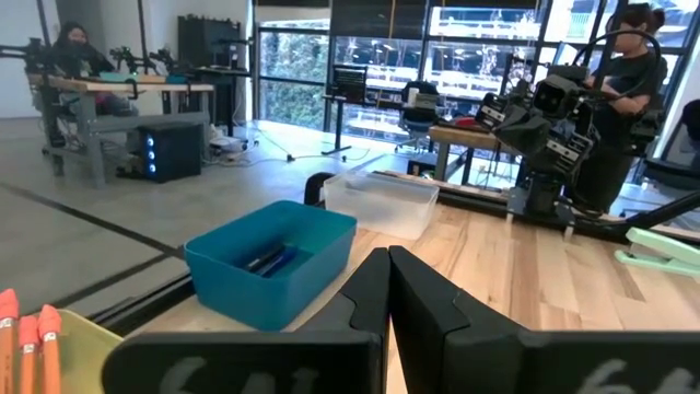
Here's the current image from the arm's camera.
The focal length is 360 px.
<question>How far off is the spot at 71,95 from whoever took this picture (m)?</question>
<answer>2.73 meters</answer>
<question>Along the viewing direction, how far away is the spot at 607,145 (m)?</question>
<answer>1.69 meters</answer>
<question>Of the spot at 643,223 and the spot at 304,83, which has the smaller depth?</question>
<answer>the spot at 643,223</answer>
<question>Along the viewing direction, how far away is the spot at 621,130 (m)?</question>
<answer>1.64 meters</answer>
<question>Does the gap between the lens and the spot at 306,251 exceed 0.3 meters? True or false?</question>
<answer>true</answer>
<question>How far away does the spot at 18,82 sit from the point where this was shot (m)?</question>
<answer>3.71 meters</answer>
